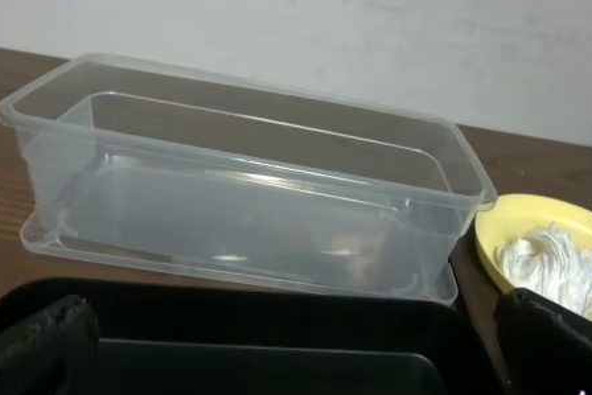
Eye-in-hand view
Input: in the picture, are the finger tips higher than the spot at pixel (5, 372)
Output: yes
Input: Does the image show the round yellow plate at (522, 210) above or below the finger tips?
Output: above
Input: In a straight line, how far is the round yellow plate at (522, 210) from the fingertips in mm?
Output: 404 millimetres
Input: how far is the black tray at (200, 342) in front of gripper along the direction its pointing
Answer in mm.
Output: 117 millimetres
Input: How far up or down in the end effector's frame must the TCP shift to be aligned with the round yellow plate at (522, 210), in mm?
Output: down 158 millimetres
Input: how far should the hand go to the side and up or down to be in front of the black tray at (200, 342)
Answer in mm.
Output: left 56 millimetres, down 143 millimetres
